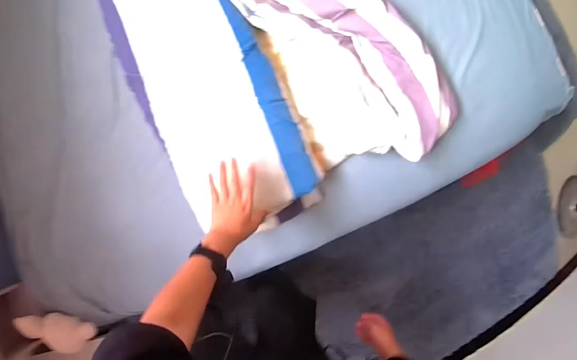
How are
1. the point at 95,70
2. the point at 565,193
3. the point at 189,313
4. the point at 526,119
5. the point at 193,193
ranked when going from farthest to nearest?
the point at 565,193
the point at 526,119
the point at 95,70
the point at 193,193
the point at 189,313

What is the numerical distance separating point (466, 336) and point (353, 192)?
113.8 cm

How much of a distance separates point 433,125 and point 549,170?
1.12 metres

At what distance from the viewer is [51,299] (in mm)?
711

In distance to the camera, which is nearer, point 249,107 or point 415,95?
point 249,107

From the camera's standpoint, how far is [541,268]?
137.8cm

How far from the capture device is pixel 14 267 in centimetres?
70.1

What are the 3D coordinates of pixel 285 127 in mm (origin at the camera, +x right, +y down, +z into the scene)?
(-7, -113, 716)

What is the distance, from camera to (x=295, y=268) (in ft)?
4.10

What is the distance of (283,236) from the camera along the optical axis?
0.82 m

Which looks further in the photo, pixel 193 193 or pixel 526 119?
pixel 526 119

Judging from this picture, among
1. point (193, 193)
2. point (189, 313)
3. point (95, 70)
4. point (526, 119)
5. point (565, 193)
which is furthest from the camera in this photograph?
point (565, 193)

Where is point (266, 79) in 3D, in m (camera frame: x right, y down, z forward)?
(-0.046, -0.223, 0.720)

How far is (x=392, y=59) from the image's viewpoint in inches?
30.16

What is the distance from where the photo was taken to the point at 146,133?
2.620 feet

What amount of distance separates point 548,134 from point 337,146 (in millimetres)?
1296

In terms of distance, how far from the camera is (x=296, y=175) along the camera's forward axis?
716 millimetres

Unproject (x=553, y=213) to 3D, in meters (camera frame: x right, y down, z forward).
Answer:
(1.443, 0.188, 1.370)

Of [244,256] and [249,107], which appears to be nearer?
[249,107]

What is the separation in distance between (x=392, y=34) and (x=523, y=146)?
1.02 meters

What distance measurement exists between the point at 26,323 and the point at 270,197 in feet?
2.61

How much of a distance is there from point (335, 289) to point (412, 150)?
2.359 feet

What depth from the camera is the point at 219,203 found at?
0.61 metres
